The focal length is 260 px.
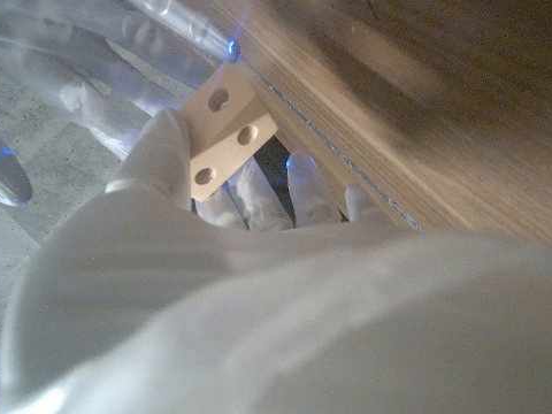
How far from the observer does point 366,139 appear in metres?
0.241

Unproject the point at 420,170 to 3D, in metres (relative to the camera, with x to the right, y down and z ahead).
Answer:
(0.109, -0.025, 0.197)

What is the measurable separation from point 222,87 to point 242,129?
0.018 metres

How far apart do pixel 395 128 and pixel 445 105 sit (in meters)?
0.052

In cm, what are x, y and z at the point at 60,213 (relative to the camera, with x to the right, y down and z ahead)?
(-66.9, 1.9, 79.0)

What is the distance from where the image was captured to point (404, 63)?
144 millimetres

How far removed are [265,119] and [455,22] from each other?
8.5 centimetres

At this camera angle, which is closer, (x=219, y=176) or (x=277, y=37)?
(x=219, y=176)

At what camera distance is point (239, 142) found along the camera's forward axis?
11.6 centimetres

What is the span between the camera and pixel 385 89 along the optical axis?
17.1 cm

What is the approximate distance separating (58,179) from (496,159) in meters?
0.930

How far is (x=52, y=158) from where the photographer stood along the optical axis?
2.190ft

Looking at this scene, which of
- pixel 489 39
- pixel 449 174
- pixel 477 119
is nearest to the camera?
pixel 489 39

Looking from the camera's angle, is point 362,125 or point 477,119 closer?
point 477,119

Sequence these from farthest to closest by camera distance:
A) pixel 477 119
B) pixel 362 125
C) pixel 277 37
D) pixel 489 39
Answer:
pixel 277 37, pixel 362 125, pixel 477 119, pixel 489 39

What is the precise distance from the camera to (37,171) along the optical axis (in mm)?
671

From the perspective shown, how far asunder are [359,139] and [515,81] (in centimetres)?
15.2

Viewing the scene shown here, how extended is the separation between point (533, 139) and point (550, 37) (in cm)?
4.0

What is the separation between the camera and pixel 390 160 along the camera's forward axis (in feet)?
0.741

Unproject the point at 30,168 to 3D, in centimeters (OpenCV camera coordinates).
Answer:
(-63.1, -9.0, 65.6)

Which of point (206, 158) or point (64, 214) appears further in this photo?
point (64, 214)

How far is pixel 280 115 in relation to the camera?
0.479 metres

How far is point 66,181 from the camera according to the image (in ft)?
2.398
